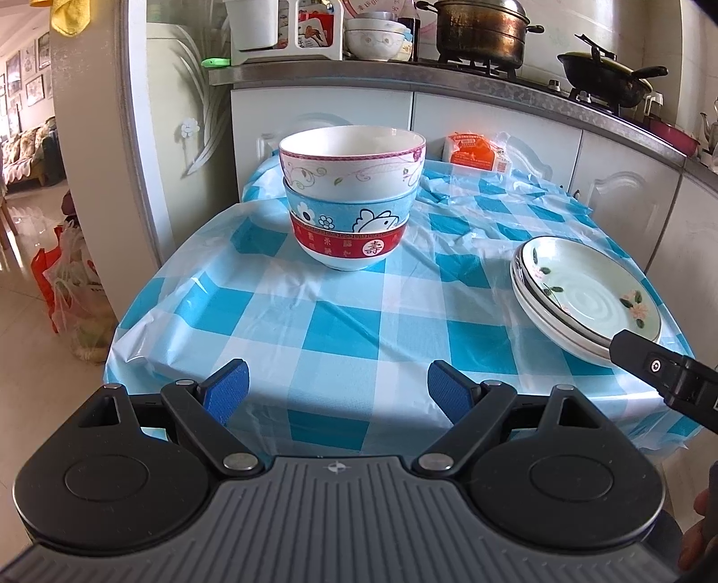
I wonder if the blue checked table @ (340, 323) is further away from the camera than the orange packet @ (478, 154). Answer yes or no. no
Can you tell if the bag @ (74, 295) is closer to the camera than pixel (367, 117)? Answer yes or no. no
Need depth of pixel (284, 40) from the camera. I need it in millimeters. 546
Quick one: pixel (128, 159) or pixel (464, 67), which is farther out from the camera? pixel (464, 67)
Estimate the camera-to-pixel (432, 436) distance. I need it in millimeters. 191
